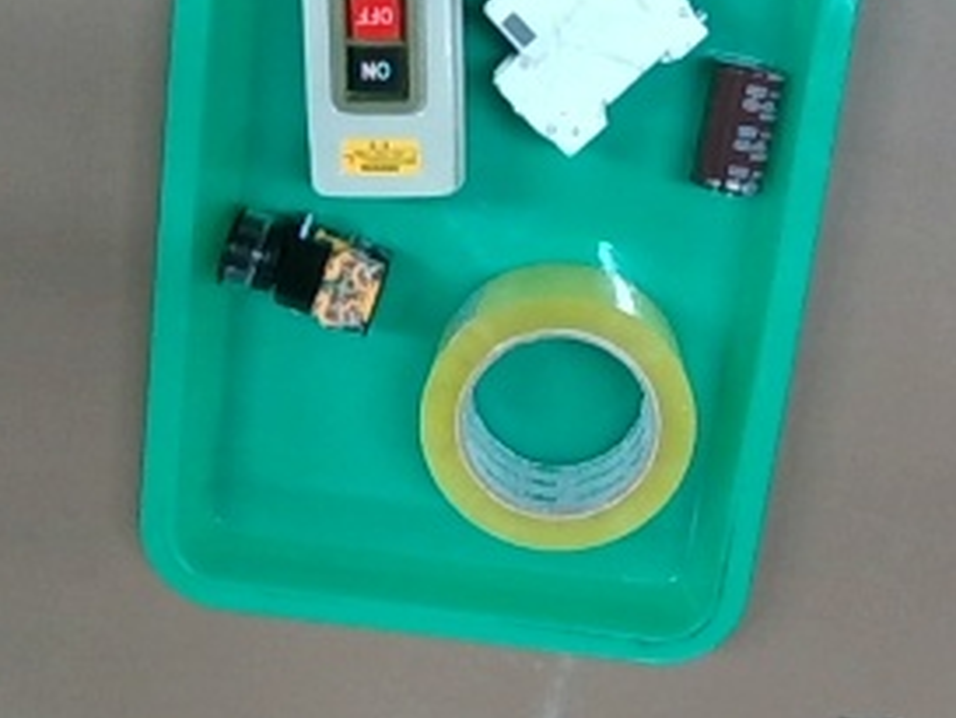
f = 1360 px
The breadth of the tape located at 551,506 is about 0.110 m.
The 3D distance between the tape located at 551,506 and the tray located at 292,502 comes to 0.125 m.
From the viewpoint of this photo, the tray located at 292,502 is 0.613 m away.
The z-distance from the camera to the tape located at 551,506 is 0.567 m.
